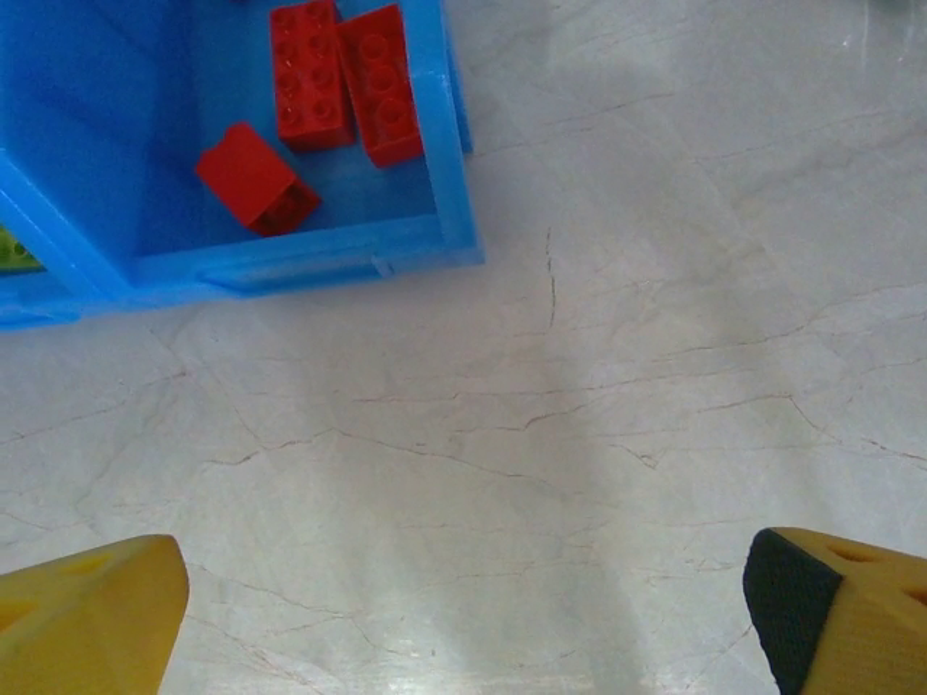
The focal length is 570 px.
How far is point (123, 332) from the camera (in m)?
0.290
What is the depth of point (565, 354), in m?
0.257
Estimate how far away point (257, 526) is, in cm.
27.0
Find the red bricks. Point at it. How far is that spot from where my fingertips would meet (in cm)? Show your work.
Where the fingertips would meet: at (465, 564), depth ~ 9.3 cm
Red bricks: at (339, 90), depth ~ 26.0 cm
Forward = object depth - fingertip depth = 26.0 - 9.3 = 16.7 cm
Right of the fingertips ~ -5.5 cm
Down from the fingertips ~ -15.4 cm
Distance = sqrt(forward**2 + right**2 + down**2) = sqrt(16.7**2 + (-5.5)**2 + (-15.4)**2) = 23.4 cm
